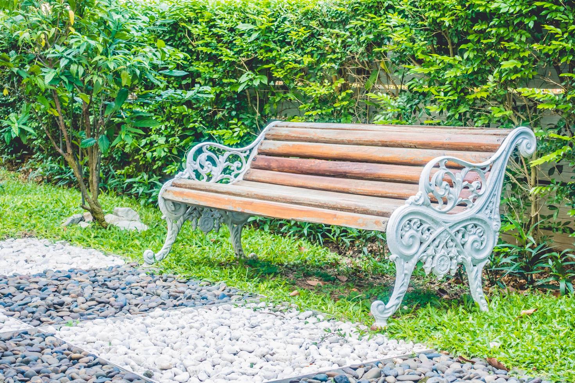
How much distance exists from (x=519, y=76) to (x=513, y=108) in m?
0.38

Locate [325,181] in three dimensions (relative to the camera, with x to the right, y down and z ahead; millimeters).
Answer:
(270, -68, 4297)

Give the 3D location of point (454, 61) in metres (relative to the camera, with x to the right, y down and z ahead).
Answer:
(1.20, -0.93, 4.36)

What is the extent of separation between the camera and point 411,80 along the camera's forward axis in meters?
4.79

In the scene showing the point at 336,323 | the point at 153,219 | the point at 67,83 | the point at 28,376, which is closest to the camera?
the point at 28,376

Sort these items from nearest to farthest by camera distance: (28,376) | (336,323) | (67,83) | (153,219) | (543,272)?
(28,376) < (336,323) < (543,272) < (67,83) < (153,219)

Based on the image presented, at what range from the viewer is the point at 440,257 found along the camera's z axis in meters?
3.31

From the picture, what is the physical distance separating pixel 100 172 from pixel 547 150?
567 cm

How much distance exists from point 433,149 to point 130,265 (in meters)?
2.46

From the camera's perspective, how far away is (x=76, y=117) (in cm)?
829

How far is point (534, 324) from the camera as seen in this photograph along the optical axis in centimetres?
321

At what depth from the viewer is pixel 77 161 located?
7902 millimetres

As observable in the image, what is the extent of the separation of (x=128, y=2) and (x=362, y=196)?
3.40 meters

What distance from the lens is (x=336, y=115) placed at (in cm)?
557

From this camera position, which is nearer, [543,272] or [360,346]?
[360,346]

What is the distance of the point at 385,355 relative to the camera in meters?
2.88

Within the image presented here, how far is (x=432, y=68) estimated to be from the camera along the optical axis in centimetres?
448

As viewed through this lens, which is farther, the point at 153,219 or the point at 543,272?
the point at 153,219

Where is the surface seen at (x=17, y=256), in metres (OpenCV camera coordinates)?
(-2.23, 0.53, 5.00)

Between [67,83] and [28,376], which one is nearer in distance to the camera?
[28,376]

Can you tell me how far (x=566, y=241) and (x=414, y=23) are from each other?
1.99 metres

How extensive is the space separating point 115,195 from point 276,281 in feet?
13.7

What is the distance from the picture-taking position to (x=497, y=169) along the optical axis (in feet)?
11.4
